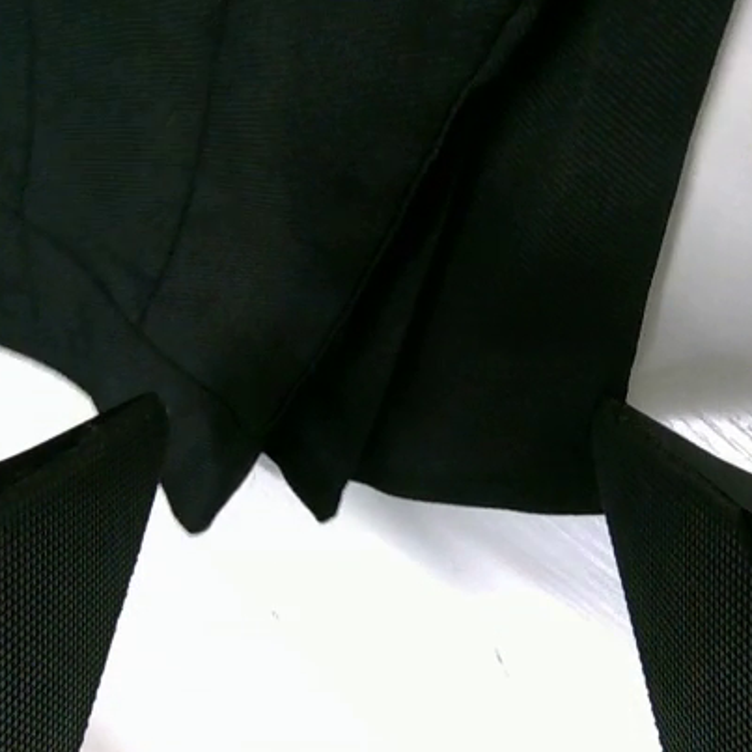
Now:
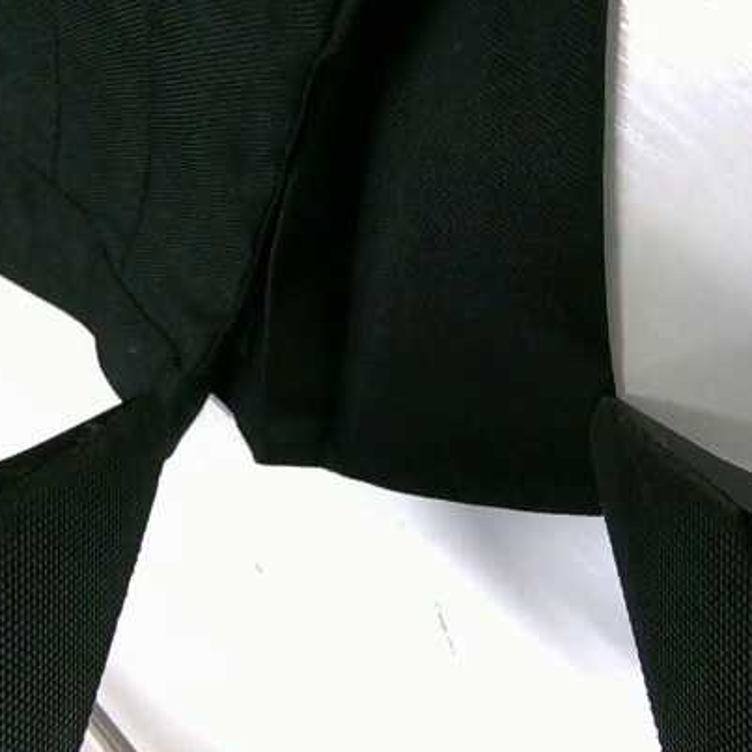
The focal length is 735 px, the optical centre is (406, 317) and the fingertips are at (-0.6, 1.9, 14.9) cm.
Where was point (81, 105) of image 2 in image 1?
[73, 124]
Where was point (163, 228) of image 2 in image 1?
[212, 271]
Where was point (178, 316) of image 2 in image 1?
[233, 371]
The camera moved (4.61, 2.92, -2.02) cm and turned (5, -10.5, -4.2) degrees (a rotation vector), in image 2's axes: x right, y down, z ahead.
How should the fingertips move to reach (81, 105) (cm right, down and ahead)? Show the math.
Match in image 1: (73, 124)
Lens distortion: small
Without the rotation = (73, 124) rotated by (-5, 10.5, 4.2) degrees = (240, 183)
Shift in x = 240 − 81 = 159 px
Pixels from centre = 240 − 406 = -166 px
Depth = (focal length × move right − pixels from centre × move ahead) / shift = (735 × 4.61 − (-166) × (-2.02)) / 159 = (3388.35 − 335.32) / 159 = 3053.03 / 159 = 19.2 cm
Right of the camera = (x − centre x) × depth / focal length = (81 − 406) × 19.2 / 735 = -8.5 cm
Down from the camera = (y − centre y) × depth / focal length = (105 − 317) × 19.2 / 735 = -5.5 cm
From the fingertips = (right, down, depth) − fingertips = (-8.5, -5.5, 19.2) − (-0.6, 1.9, 14.9) = (-7.9, -7.4, 4.3) cm
Between the fingers? no
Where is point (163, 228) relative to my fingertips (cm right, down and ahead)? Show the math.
Match in image 1: (212, 271)
Lens distortion: small
Without the rotation = (212, 271) rotated by (-5, 10.5, 4.2) degrees = (353, 327)
Shift in x = 353 − 163 = 190 px
Pixels from centre = 353 − 406 = -53 px
Depth = (focal length × move right − pixels from centre × move ahead) / shift = (735 × 4.61 − (-53) × (-2.02)) / 190 = (3388.35 − 107.06) / 190 = 3281.29 / 190 = 17.3 cm
Right of the camera = (x − centre x) × depth / focal length = (163 − 406) × 17.3 / 735 = -5.7 cm
Down from the camera = (y − centre y) × depth / focal length = (228 − 317) × 17.3 / 735 = -2.1 cm
From the fingertips = (right, down, depth) − fingertips = (-5.7, -2.1, 17.3) − (-0.6, 1.9, 14.9) = (-5.1, -4.0, 2.4) cm
Between the fingers? no
